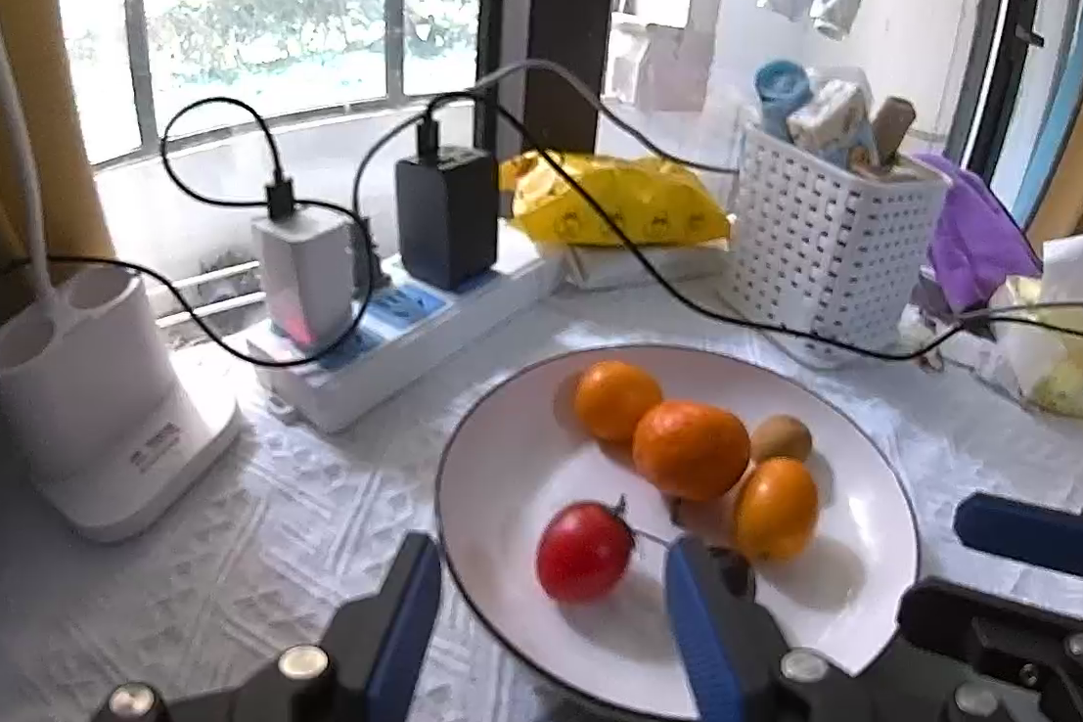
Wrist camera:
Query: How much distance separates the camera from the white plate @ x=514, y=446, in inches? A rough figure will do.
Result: 9 in
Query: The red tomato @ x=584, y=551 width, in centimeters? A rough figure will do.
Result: 3 cm
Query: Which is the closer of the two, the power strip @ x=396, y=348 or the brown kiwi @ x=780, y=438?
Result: The brown kiwi
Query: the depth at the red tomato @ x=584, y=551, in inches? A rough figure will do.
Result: 7 in
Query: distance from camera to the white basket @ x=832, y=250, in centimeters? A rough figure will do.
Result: 27 cm
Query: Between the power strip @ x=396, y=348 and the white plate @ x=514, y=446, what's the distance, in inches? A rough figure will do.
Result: 3 in
